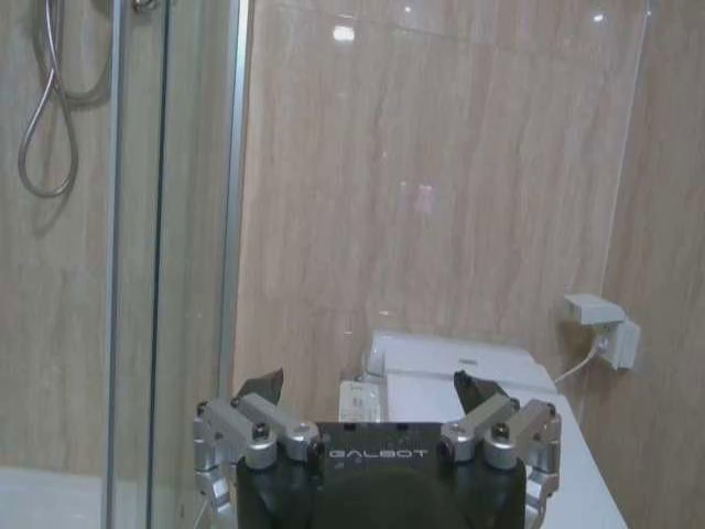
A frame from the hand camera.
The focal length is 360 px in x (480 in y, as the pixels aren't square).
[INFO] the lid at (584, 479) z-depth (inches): 27.5
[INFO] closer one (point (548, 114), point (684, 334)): point (684, 334)
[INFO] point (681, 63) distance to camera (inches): 35.8
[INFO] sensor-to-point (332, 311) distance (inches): 40.7
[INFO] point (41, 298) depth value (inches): 40.5
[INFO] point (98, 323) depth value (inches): 40.1
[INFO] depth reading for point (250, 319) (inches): 40.8
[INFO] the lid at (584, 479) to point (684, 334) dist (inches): 16.9
